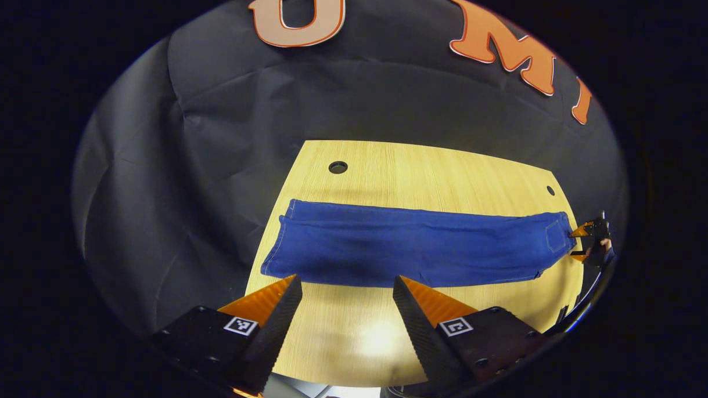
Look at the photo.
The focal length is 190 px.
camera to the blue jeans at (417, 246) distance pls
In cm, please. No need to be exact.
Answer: about 35 centimeters
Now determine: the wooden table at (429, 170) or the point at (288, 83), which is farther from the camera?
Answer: the wooden table at (429, 170)
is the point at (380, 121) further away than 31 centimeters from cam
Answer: yes
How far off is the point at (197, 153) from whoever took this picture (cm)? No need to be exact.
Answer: about 46 centimeters
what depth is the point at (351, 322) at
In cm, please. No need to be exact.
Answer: about 25 centimeters
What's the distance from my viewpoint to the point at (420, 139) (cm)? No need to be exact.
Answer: about 56 centimeters
